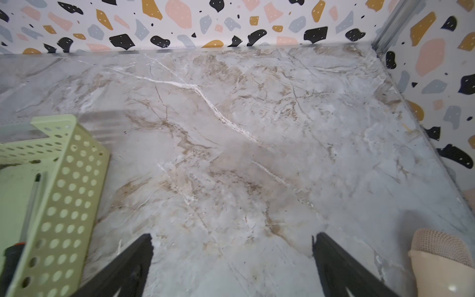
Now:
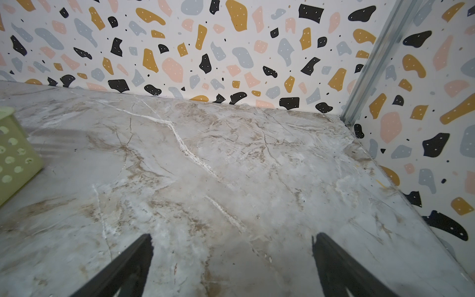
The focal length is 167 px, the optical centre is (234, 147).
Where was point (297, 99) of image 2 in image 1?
[326, 28]
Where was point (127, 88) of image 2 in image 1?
[132, 44]
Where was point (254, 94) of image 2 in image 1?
[275, 30]
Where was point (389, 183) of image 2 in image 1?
[415, 125]
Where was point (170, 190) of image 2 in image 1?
[221, 160]
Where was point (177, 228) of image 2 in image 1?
[237, 190]
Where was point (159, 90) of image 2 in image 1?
[168, 41]
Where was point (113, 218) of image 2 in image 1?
[187, 189]
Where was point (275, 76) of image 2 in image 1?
[302, 2]
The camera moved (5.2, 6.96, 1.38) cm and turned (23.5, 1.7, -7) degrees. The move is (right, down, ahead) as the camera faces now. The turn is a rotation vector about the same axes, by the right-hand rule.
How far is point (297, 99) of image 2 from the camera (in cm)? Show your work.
In image 1: (326, 28)
Lens distortion: small, but non-square pixels can throw off triangulation
Estimated depth ~ 46.9 cm
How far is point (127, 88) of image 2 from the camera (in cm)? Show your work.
In image 1: (132, 44)
Lens distortion: small, but non-square pixels can throw off triangulation
Estimated depth ~ 48.7 cm
